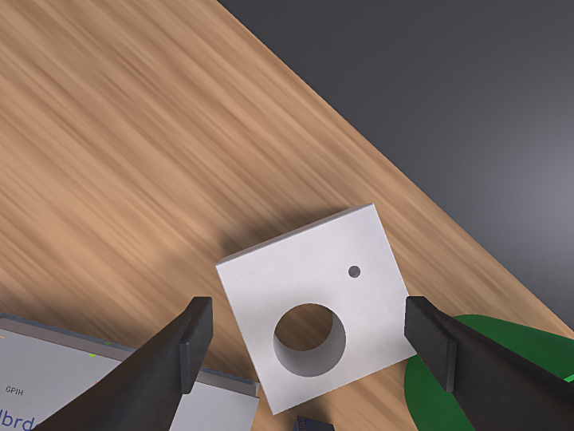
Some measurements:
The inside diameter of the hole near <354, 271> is 5 mm.
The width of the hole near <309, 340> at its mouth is 31 mm.
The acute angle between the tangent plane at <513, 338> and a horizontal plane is 86 degrees.
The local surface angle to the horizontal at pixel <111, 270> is 0 degrees.
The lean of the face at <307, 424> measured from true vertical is 0 degrees.
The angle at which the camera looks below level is 86 degrees.
